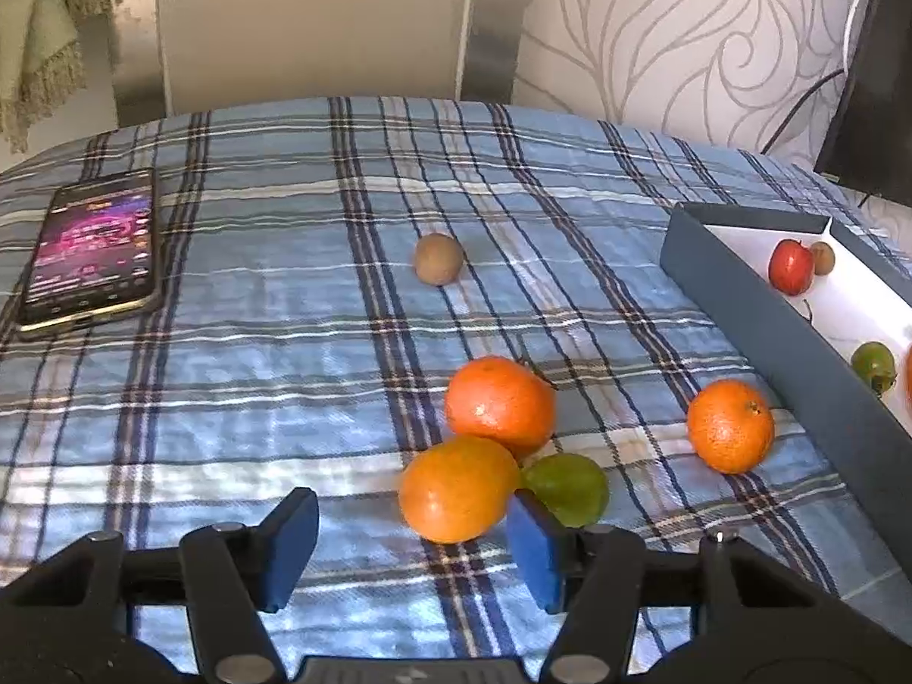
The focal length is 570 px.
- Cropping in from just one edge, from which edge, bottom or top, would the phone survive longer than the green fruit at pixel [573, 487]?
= bottom
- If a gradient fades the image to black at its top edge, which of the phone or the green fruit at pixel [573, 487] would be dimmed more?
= the phone
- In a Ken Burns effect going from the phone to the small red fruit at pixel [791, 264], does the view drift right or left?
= right
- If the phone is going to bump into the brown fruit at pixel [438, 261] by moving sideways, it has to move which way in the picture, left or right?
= right
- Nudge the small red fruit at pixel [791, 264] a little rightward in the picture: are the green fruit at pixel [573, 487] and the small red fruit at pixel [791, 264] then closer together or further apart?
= further apart
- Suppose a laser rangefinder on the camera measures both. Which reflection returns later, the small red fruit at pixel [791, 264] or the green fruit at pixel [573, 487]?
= the small red fruit
